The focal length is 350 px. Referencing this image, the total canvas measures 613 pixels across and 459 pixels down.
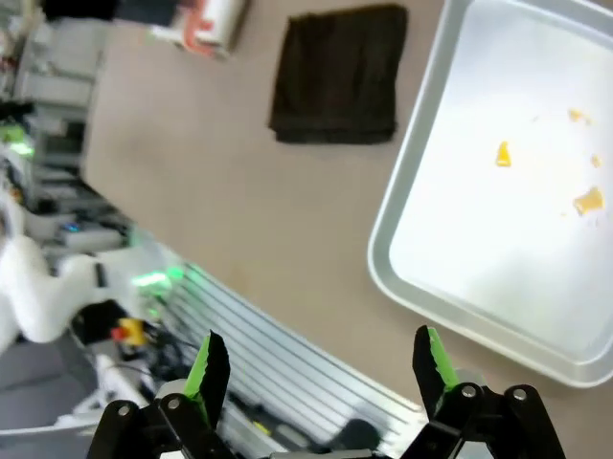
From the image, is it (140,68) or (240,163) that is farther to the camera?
(140,68)

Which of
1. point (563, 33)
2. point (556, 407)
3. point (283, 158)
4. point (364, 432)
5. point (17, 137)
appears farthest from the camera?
point (17, 137)

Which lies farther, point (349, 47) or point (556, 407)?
point (349, 47)

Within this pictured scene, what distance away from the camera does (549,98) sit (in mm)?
258

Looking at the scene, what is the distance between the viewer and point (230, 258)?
495 mm

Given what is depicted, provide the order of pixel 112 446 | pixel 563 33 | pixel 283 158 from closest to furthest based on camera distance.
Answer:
pixel 112 446 < pixel 563 33 < pixel 283 158

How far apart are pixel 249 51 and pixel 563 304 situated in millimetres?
496

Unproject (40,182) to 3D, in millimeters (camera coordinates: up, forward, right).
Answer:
(317, 1628, -1570)

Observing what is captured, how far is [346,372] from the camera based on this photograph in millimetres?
581

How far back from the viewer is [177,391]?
0.102m

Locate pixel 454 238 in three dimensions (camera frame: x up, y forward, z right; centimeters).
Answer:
(-0.3, 32.5, 14.7)

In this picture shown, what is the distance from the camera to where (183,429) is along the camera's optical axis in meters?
0.083

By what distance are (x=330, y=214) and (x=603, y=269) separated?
11.95 inches

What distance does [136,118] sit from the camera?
1.999 feet

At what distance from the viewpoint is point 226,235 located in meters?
0.496

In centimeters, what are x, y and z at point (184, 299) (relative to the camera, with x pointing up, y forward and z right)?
(-15.2, 78.6, -28.9)

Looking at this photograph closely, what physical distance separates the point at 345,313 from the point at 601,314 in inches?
11.31

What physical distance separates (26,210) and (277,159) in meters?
2.085

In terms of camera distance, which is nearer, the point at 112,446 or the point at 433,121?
the point at 112,446

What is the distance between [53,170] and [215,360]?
218.2 cm

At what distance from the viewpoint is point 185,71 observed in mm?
519

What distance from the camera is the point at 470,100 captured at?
301 mm

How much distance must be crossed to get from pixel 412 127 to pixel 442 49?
3.51 inches
